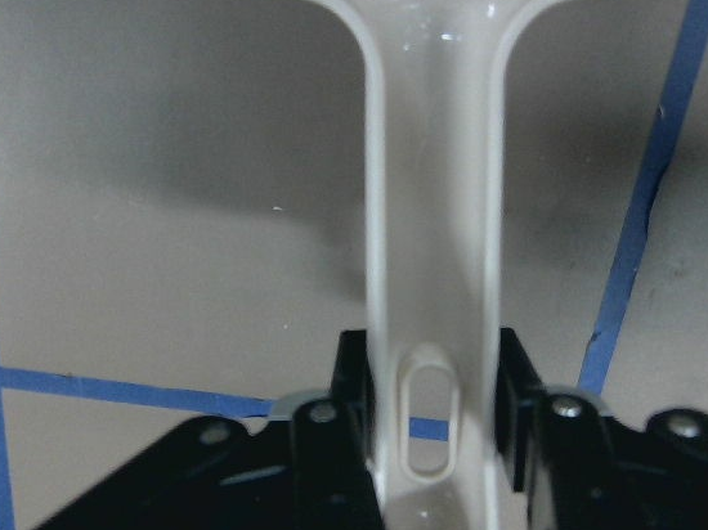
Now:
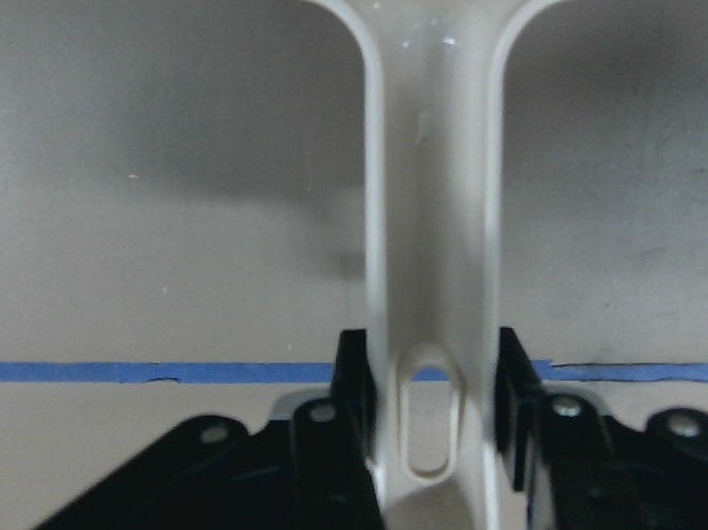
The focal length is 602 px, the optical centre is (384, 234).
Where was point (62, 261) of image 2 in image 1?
[142, 279]
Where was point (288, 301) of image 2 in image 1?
hidden
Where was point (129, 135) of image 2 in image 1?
[231, 159]
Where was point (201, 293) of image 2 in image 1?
[280, 324]
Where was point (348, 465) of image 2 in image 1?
on the gripper
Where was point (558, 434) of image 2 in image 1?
on the gripper
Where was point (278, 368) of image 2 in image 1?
hidden
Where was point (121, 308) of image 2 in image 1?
[196, 331]
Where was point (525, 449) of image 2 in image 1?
on the gripper
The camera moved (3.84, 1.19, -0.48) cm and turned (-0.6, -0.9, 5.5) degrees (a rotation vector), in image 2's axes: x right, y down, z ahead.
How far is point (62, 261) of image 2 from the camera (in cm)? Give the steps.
In image 1: (142, 279)
Lens distortion: small
Corrected for the turn = (142, 279) rotated by (0.6, 0.9, -5.5) degrees = (158, 295)
Shift in x = 158 - 62 = 96 px
Pixels from centre = 158 - 384 = -226 px
Depth = (focal length * move right - pixels from centre * move ahead) / shift = (602 * 3.84 - (-226) * (-0.48)) / 96 = (2311.68 - 108.48) / 96 = 2203.2 / 96 = 22.9 cm
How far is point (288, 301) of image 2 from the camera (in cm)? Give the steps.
In image 1: hidden, so can't triangulate
Depth by eye: about 23.5 cm
